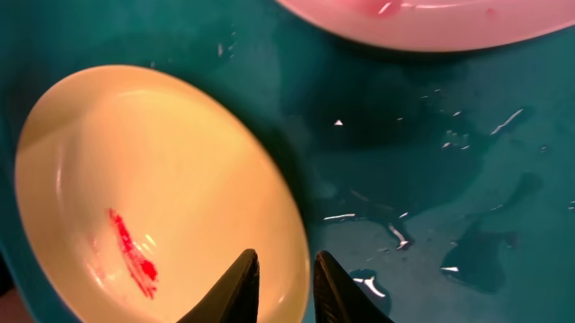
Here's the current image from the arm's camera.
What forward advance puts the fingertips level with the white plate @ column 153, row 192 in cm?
Approx. 7.8 cm
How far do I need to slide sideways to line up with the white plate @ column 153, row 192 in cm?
7.9 cm to the left
